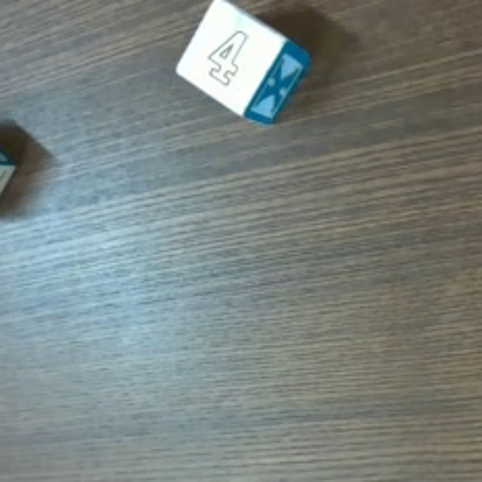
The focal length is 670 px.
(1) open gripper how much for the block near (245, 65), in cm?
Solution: Somewhere near 4.0 cm.
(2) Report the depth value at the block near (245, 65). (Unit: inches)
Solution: 8.9 in, roughly.
